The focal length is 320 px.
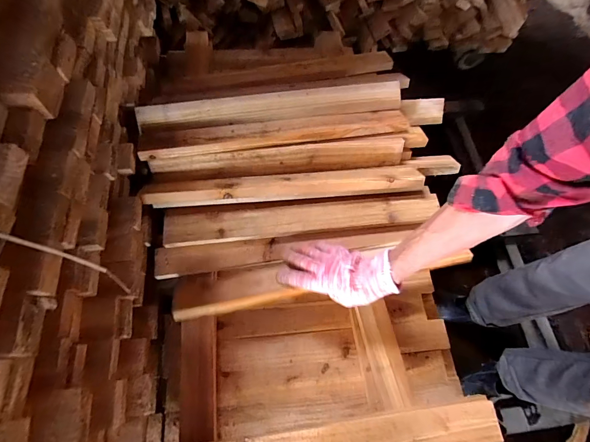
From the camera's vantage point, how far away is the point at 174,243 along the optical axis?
557 mm

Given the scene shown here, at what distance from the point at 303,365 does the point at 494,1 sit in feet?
4.072

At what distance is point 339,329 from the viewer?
58.6cm

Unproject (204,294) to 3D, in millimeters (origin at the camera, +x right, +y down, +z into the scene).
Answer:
(-151, 121, 533)

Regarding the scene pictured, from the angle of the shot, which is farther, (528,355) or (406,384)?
(528,355)

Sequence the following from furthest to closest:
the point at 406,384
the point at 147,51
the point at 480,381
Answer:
the point at 480,381, the point at 147,51, the point at 406,384

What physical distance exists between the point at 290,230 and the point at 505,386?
0.674 metres

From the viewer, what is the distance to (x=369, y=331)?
55.8 centimetres

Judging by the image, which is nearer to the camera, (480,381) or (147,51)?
(147,51)

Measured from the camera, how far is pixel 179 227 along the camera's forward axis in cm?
56.1

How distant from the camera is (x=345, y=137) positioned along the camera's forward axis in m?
0.610

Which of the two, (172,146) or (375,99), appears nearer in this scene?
(172,146)

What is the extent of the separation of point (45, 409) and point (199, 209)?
0.341 m

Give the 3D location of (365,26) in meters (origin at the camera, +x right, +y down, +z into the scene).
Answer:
(0.230, -0.636, 1.042)

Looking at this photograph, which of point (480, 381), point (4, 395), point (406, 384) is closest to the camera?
point (4, 395)

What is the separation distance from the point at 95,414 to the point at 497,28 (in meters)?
1.448

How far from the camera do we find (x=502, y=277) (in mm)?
743

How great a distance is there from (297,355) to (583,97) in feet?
1.665

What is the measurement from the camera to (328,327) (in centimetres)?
58.4

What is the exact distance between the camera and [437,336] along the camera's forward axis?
599mm

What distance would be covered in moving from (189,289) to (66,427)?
0.248 meters

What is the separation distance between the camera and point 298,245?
0.567 metres

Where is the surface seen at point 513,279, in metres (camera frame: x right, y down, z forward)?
(0.486, 0.129, 0.714)
